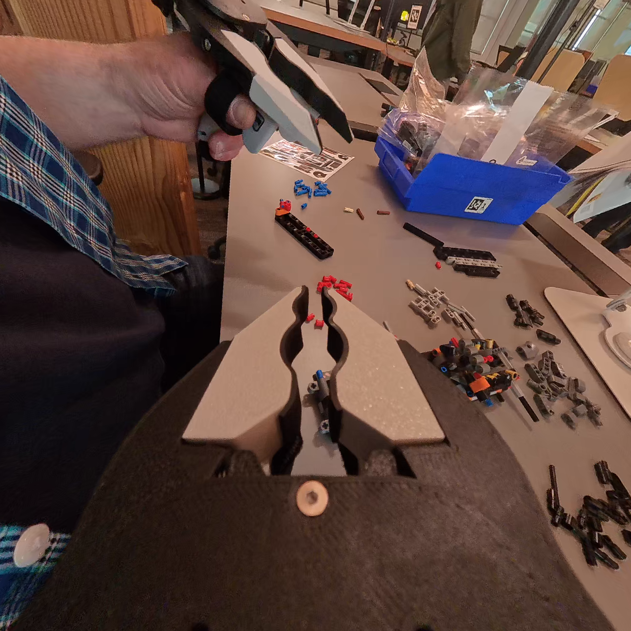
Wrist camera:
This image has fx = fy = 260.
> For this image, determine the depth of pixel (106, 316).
Approx. 207 mm
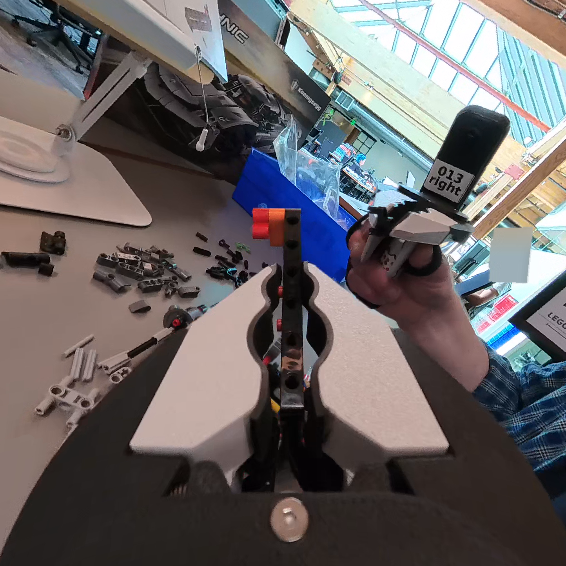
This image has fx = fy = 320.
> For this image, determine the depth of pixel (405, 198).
Approx. 270 mm
